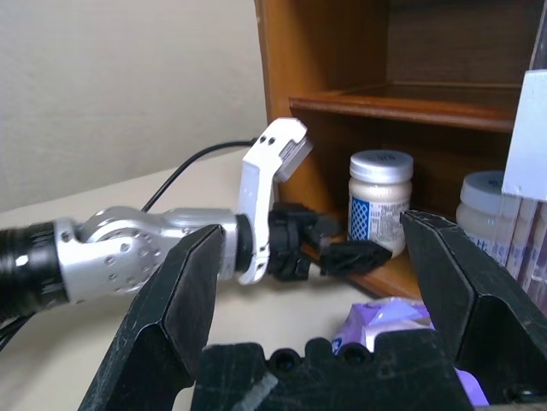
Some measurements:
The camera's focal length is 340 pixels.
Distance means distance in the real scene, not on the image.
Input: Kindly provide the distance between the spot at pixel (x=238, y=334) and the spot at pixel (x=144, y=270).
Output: 0.085 m.
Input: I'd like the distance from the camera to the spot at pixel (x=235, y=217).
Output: 0.246 m.
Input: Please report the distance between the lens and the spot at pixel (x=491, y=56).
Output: 0.303 m.
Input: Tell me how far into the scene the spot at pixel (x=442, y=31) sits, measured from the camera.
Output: 0.328 m.
